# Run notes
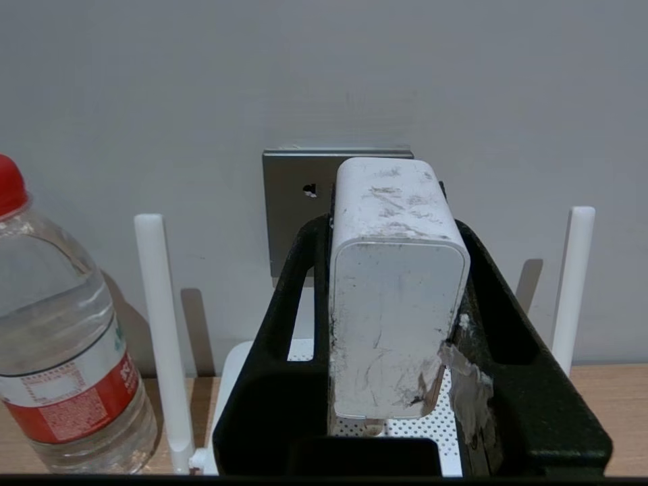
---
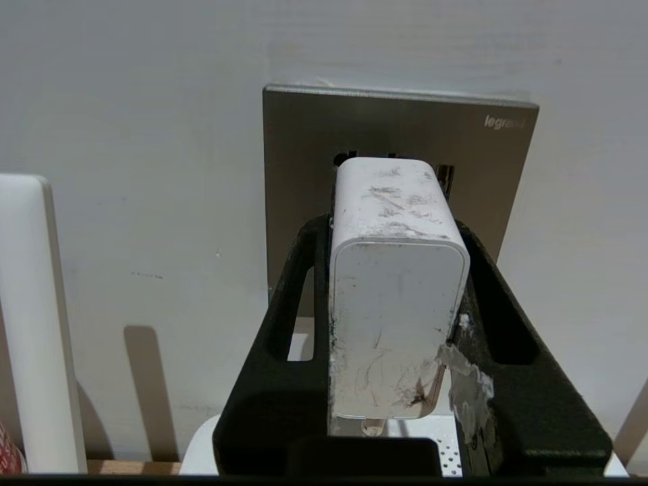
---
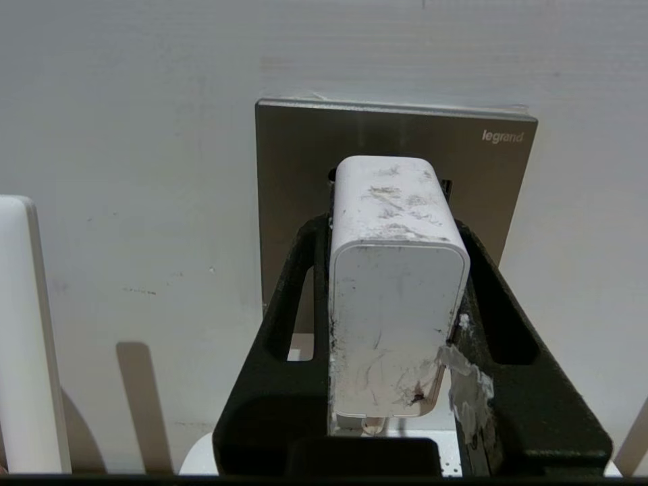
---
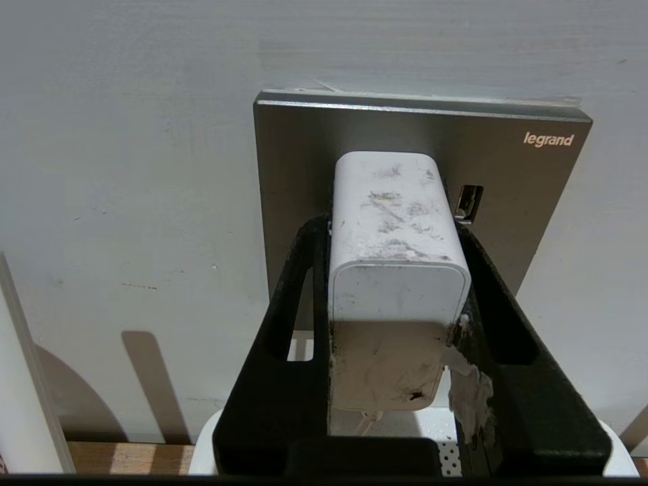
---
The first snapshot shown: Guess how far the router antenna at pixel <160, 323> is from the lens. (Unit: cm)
23.3 centimetres.

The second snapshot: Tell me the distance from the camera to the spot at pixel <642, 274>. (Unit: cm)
Somewhere near 16.8 centimetres.

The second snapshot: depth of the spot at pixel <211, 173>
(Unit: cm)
That's 15.5 centimetres.

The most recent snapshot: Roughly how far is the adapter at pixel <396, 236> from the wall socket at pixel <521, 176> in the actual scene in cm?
4.7 centimetres or so.

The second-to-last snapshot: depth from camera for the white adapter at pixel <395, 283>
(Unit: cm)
Looks like 9.6 centimetres.

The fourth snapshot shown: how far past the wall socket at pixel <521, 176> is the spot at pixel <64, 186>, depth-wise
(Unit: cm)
Just about 2.1 centimetres.

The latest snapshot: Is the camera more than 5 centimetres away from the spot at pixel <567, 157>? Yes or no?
Yes

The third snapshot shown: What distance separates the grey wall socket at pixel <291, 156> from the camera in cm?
It's roughly 13.7 centimetres from the lens.

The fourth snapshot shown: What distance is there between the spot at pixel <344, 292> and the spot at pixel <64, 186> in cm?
Around 9.9 centimetres, point to point.

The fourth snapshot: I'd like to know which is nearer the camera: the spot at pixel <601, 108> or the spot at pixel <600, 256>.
The closer one is the spot at pixel <601, 108>.

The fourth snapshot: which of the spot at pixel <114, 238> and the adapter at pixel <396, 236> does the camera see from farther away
Farther: the spot at pixel <114, 238>

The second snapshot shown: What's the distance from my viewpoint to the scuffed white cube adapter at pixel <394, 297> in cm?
The scuffed white cube adapter at pixel <394, 297> sits about 9.6 centimetres away.

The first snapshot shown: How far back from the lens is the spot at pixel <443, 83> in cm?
The camera is 24.3 centimetres from the spot at pixel <443, 83>.

